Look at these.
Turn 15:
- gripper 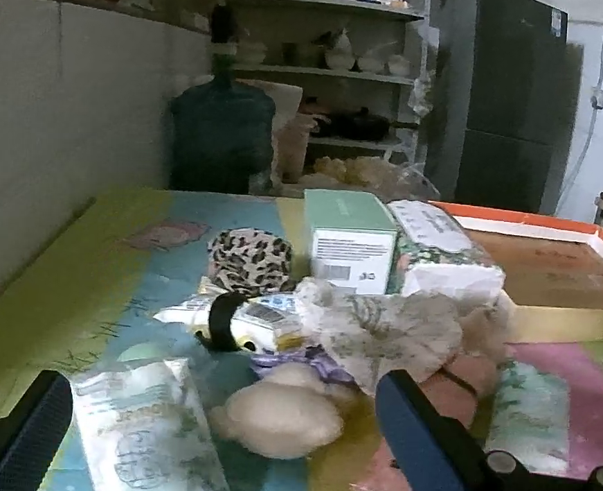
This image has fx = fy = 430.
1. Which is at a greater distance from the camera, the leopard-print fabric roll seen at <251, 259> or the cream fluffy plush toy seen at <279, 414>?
the leopard-print fabric roll
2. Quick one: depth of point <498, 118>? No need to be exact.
188 cm
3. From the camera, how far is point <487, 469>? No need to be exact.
7 cm
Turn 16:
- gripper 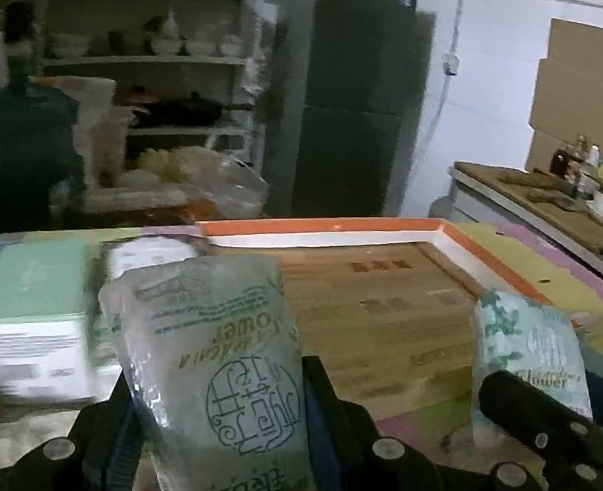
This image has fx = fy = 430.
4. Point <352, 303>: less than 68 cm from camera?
yep
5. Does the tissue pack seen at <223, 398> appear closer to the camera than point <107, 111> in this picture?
yep
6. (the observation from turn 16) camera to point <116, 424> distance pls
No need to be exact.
8 cm
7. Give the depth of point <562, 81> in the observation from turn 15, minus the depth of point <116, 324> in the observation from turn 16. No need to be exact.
171 cm
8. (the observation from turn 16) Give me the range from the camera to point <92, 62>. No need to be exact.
160 cm
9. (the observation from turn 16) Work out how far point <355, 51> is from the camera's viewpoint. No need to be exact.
186 cm
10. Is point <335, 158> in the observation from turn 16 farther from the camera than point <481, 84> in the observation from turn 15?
yep
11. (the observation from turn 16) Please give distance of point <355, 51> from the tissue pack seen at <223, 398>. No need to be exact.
203 cm
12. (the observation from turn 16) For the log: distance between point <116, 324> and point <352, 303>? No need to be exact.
28 cm
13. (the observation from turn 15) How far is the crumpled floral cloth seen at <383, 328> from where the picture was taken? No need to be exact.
25 cm
